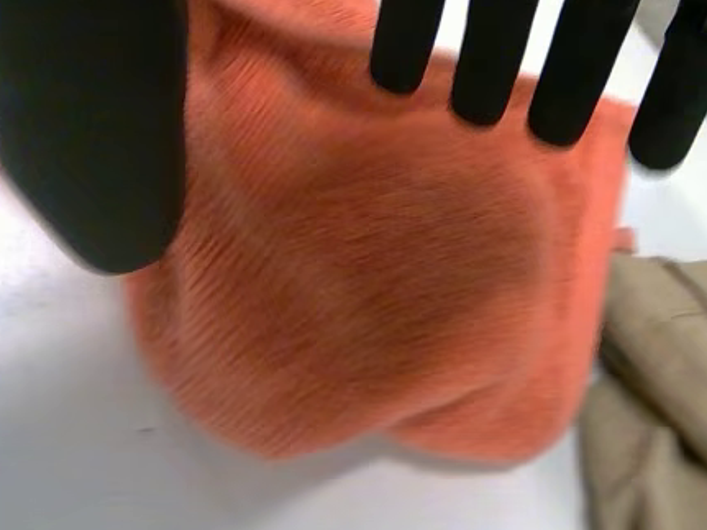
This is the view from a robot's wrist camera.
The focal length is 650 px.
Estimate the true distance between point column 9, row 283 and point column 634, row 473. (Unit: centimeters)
19.5 centimeters
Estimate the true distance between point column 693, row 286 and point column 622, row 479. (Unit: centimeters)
9.4 centimeters
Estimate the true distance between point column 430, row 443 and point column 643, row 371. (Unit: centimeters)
9.4 centimeters
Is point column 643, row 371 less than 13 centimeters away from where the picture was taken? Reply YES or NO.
NO
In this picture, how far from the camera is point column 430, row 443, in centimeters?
19.3 centimeters
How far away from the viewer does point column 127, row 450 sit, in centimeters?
16.3 centimeters
